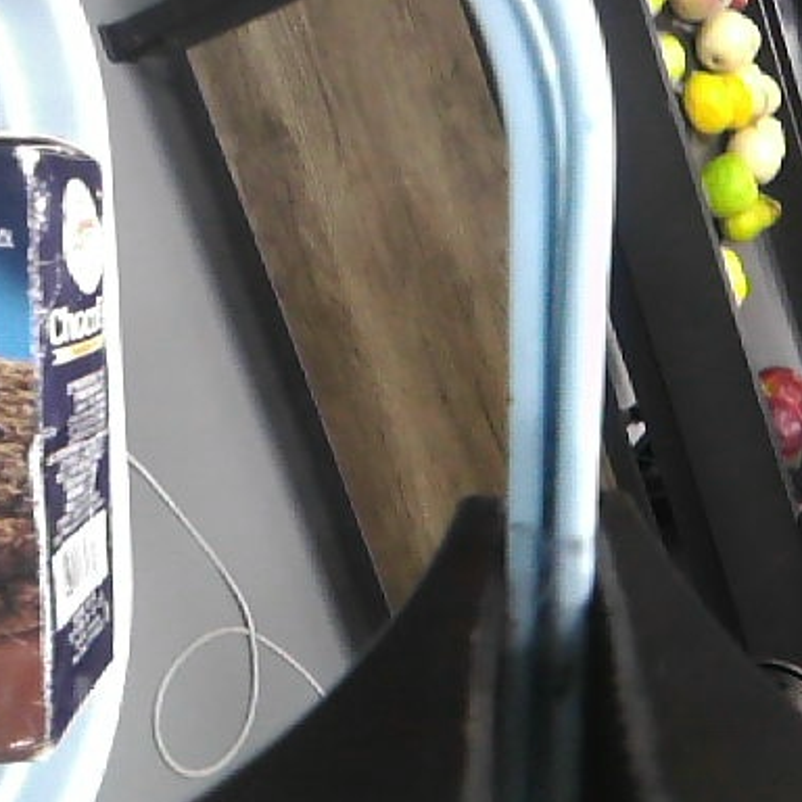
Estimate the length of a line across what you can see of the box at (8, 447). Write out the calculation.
Physical span ≈ 11.8 cm
Edge pixels: (8, 138), (8, 759)
Span in the image = 759 - 138 = 621 px
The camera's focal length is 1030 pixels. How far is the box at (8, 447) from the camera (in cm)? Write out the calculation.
Distance from the camera = focal length * physical span / span in the image = 1030 * 11.8 / 621 = 19.6 cm
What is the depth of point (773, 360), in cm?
145.7
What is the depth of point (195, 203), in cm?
143.3
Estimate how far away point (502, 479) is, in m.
1.30
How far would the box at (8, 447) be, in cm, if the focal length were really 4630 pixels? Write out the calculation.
Distance from the camera = focal length * physical span / span in the image = 4630 * 11.8 / 621 = 88.0 cm
